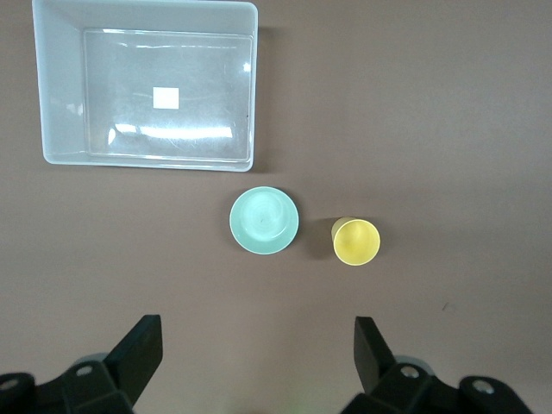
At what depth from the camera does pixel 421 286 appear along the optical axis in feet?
2.13

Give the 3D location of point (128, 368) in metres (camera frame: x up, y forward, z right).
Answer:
(-0.057, 0.120, -0.054)

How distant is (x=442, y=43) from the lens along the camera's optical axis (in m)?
0.57

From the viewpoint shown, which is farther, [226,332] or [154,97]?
[226,332]

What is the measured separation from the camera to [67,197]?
61.4 cm

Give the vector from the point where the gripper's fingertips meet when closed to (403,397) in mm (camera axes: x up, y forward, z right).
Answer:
(10, -72, 45)

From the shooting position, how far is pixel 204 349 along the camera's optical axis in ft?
2.19

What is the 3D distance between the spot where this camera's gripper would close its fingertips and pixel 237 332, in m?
0.54

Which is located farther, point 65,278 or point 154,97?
point 65,278

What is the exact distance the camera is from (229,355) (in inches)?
26.42

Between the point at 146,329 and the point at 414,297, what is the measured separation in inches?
24.47

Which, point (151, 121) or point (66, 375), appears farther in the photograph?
point (151, 121)

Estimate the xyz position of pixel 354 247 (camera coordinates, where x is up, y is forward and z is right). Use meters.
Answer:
(-0.065, 0.599, 0.135)

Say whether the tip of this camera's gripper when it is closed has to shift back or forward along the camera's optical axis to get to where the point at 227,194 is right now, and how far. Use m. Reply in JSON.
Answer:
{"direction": "forward", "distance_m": 0.452}

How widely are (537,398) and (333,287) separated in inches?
19.56

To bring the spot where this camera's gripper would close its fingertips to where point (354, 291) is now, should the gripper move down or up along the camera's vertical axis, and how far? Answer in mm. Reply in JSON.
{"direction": "down", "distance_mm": 94}

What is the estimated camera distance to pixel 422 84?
58.6 centimetres

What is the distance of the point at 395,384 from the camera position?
99 mm

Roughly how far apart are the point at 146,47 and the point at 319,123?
328mm

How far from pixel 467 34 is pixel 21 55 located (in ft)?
2.53

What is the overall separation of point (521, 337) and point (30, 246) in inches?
38.60

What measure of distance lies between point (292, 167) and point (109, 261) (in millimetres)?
391

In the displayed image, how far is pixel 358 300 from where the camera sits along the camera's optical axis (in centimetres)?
65.4

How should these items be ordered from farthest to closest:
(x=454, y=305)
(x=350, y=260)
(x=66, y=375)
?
(x=454, y=305), (x=350, y=260), (x=66, y=375)

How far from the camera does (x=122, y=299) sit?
25.55 inches

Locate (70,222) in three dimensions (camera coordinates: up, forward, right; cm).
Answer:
(-2.1, 62.2, -39.1)

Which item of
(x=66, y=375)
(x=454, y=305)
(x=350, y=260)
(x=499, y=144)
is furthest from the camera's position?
(x=454, y=305)
